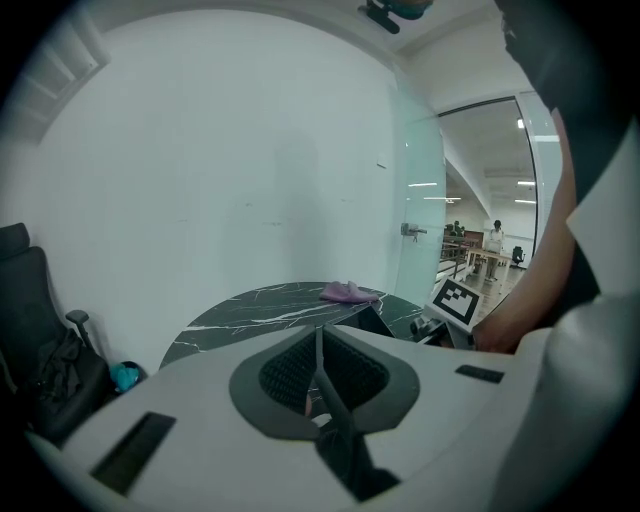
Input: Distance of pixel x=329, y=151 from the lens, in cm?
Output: 68.2 centimeters.
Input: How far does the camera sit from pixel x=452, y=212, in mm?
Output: 3246 millimeters.
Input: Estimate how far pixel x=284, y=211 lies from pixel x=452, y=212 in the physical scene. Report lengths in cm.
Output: 466.0 centimeters.
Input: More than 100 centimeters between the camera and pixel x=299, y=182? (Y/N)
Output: N.
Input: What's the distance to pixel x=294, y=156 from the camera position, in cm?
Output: 61.5 centimeters.
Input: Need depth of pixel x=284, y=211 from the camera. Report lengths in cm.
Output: 65.2 centimeters.
